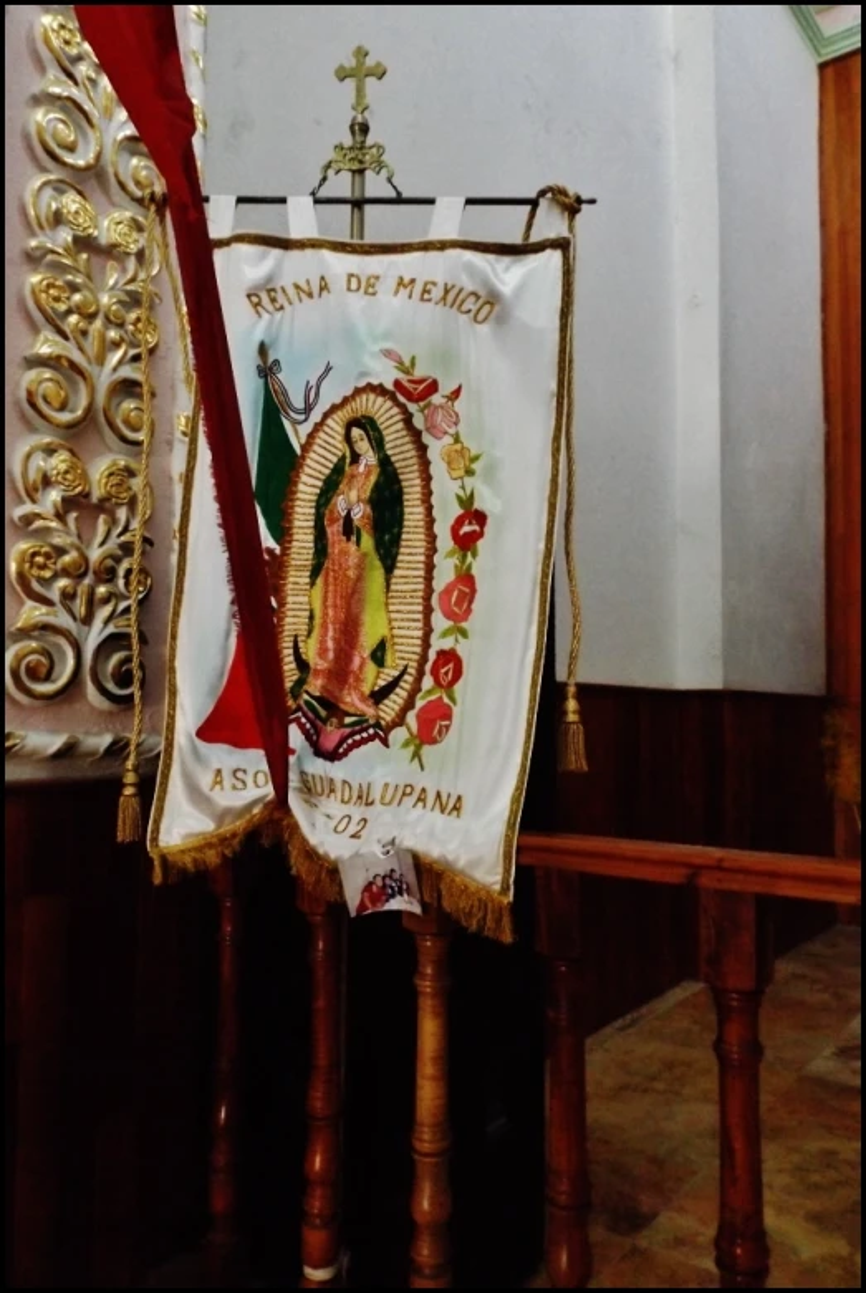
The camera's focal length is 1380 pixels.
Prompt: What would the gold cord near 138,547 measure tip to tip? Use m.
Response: about 0.93 meters

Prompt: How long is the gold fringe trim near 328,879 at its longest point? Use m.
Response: about 0.52 meters

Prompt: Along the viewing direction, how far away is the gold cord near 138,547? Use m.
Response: about 2.03 meters

